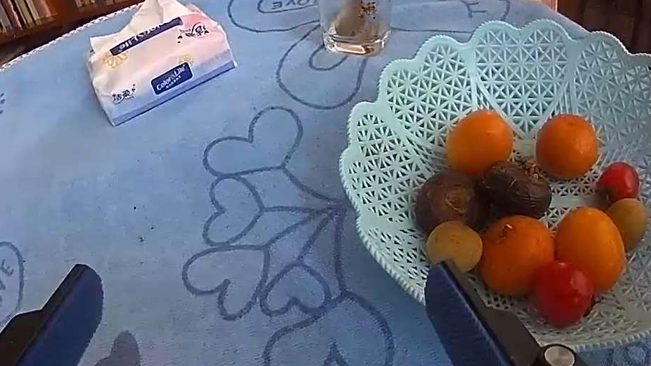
If we cropped this photo down to only its right half, would the part of the mint lattice basket at (x=536, y=71) still be in it?
A: yes
B: no
Answer:
A
Should a centred tool travel towards or away from the right side of the frame to grab the tissue box at (x=170, y=49)?
A: away from
B: towards
Answer:
A
Where, right or left, would the mint lattice basket at (x=536, y=71) be in a top-bottom flipped copy of the picture?
A: right
B: left
Answer:
A
